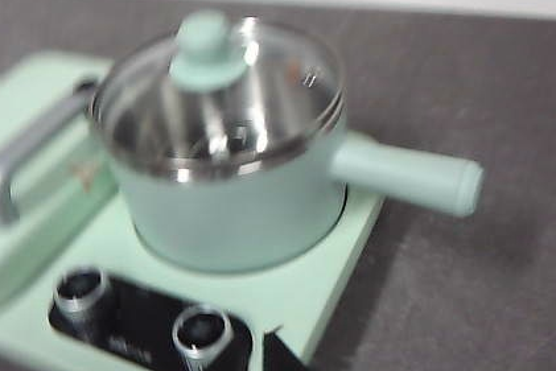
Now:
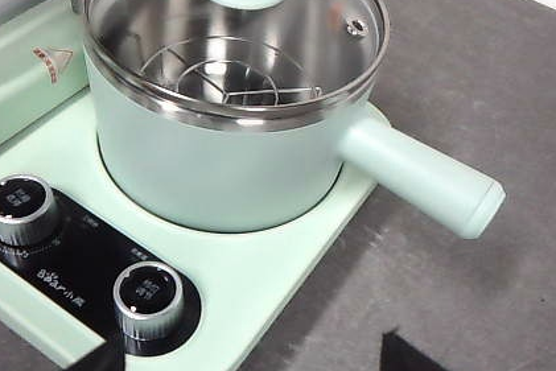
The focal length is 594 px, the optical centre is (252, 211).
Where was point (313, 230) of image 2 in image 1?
[335, 250]
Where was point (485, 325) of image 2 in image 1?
[521, 298]
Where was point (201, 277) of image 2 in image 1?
[244, 311]
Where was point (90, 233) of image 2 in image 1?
[144, 299]
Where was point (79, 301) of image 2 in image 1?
[148, 355]
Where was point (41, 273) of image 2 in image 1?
[111, 339]
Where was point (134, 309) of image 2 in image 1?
[194, 349]
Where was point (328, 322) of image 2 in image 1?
[374, 331]
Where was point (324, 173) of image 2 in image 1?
[330, 200]
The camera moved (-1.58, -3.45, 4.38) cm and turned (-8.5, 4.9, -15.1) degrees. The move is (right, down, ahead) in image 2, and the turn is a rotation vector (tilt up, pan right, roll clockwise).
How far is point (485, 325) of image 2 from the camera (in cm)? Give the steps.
Same point in image 1: (521, 298)
Lens distortion: small
Corrected for the turn = (521, 298) rotated by (8.5, -4.9, 15.1) degrees = (439, 266)
Parallax in y = 266 - 325 = -59 px
Pixels from centre = 266 - 211 = 55 px
Depth = (focal length × move down - pixels from centre × move ahead) / parallax = (594 × (-3.45) - 55 × 4.38) / (-59) = (-2049.3 - 240.9) / (-59) = -2290.2 / (-59) = 38.8 cm
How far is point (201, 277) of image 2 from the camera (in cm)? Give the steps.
Same point in image 1: (244, 311)
Lens distortion: small
Corrected for the turn = (244, 311) rotated by (8.5, -4.9, 15.1) degrees = (180, 211)
Parallax in y = 211 - 277 = -66 px
Pixels from centre = 211 - 211 = 0 px
Depth = (focal length × move down - pixels from centre × move ahead) / parallax = (594 × (-3.45) - 0 × 4.38) / (-66) = (-2049.3 - 0) / (-66) = -2049.3 / (-66) = 31.1 cm
